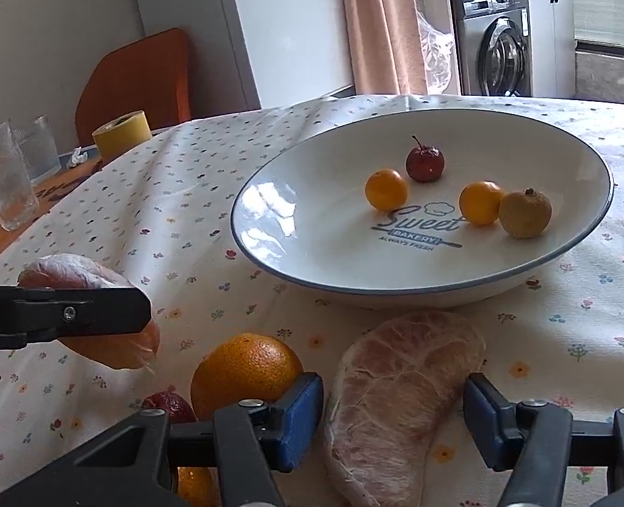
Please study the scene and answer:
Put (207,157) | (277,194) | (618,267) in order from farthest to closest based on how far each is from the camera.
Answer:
1. (207,157)
2. (277,194)
3. (618,267)

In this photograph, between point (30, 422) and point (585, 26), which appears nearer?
point (30, 422)

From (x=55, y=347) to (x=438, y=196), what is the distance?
0.26 meters

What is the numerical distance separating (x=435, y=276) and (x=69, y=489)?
0.596 feet

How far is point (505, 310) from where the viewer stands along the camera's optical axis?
0.595 ft

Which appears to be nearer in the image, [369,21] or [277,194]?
[277,194]

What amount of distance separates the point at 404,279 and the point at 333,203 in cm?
9.1

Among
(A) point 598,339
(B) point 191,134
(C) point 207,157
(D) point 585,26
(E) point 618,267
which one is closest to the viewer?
(A) point 598,339

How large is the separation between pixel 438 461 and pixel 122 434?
0.10 metres

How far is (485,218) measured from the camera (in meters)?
0.23

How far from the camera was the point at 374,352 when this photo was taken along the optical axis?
0.16m

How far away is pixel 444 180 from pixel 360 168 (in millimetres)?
57

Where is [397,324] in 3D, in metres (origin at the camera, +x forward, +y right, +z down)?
(0.168, 0.032, 0.027)

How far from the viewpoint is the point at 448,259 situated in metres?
0.22

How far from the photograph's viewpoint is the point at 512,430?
82 millimetres

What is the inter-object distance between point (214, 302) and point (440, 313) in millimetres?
125

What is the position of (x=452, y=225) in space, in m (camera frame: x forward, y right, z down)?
(0.240, 0.076, -0.016)

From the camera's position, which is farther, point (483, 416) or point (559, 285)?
point (559, 285)

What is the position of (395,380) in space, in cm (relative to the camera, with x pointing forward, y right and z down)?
(15.1, 2.8, 4.4)

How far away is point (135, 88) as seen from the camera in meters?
1.11

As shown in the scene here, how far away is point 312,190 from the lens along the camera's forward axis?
290 millimetres

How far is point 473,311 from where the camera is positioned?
0.609 feet

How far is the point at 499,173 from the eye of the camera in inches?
10.37
